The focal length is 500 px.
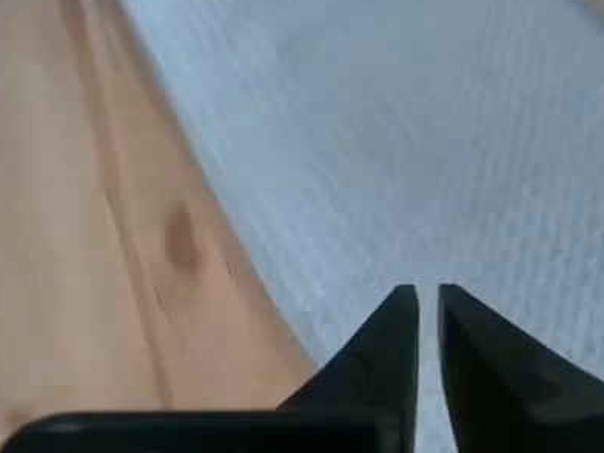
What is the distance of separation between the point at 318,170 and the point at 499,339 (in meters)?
0.152

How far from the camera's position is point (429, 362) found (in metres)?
0.178

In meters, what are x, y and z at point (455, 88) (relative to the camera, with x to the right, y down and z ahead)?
(0.063, -0.057, 0.198)

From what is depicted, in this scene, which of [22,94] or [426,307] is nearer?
[426,307]

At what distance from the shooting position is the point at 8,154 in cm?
30.3

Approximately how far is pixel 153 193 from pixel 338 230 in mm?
99

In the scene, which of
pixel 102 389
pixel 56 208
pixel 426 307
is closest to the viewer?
pixel 426 307

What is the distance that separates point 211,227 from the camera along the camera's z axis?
23.4 centimetres

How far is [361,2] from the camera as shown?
22.8 cm

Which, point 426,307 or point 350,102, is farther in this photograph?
point 350,102

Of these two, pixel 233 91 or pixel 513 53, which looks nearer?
pixel 513 53

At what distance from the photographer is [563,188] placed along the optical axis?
0.563 feet

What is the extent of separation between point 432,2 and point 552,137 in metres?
0.083

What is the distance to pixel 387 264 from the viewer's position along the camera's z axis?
0.637 feet

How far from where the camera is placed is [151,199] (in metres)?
0.253

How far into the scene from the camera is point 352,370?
0.067 metres

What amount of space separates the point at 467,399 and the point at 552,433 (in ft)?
0.097

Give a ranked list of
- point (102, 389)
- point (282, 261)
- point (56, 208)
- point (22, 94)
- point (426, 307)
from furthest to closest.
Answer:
point (22, 94) > point (56, 208) > point (102, 389) > point (282, 261) > point (426, 307)

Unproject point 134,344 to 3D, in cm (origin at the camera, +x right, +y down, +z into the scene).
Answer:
(-7.3, 5.3, 23.7)

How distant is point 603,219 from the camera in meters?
0.163

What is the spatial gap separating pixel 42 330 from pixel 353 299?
0.159m

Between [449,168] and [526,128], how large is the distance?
1.32 inches

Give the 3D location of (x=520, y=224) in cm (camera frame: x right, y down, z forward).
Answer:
(8.1, -0.1, 17.6)
